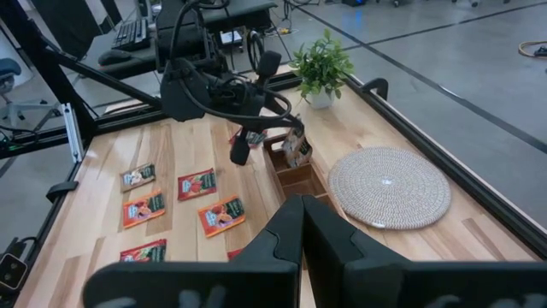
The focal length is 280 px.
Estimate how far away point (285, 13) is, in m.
4.701
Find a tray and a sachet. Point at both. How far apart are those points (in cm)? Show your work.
Tray: pixel (294, 178), depth ≈ 49.9 cm
Sachet: pixel (297, 149), depth ≈ 49.8 cm
Difference in the image plane ≈ 5.2 cm
Depth difference = 49.9 − 49.8 = 0.1 cm
Total distance = √(difference in the image plane² + depth difference²) = √(5.2² + 0.1²) = 5.2 cm
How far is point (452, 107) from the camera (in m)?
2.080
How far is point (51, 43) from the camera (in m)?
0.624
